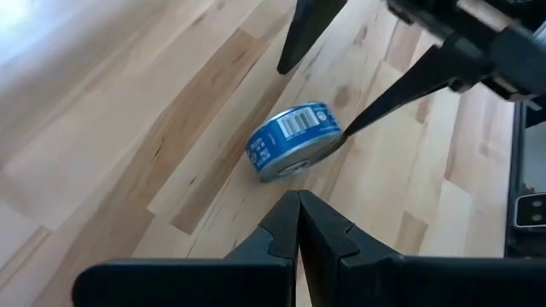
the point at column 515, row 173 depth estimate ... 37.1 centimetres.
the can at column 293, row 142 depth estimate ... 20.4 centimetres.
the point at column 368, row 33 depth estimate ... 39.7 centimetres.
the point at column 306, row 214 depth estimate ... 8.4 centimetres.
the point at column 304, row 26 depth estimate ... 18.8 centimetres.
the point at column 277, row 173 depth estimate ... 24.1 centimetres.
